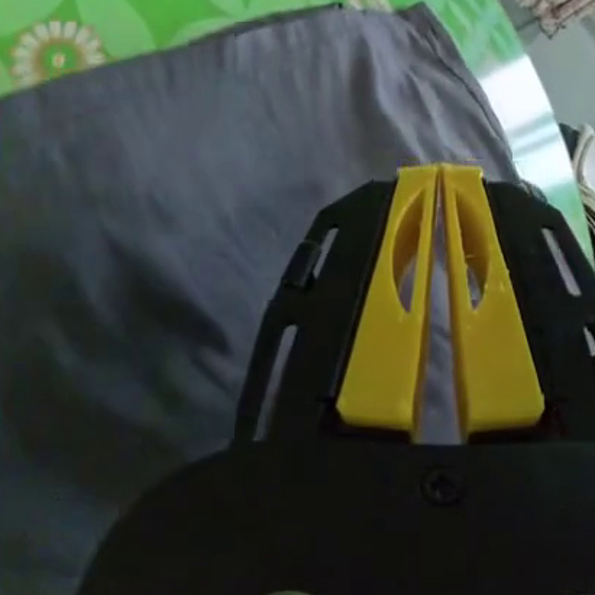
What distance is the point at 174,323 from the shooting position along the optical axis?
0.170 m

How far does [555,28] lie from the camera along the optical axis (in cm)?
122.6

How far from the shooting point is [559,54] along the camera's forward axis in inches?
57.54

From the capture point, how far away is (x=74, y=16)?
0.159 meters

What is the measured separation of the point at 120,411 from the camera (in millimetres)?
154

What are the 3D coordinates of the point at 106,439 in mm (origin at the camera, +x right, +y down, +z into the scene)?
(-73, 56, 150)

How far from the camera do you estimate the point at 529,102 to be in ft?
1.442

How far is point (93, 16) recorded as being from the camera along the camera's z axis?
0.164 m

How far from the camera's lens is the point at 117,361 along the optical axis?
156 millimetres

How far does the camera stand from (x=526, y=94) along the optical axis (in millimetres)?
439
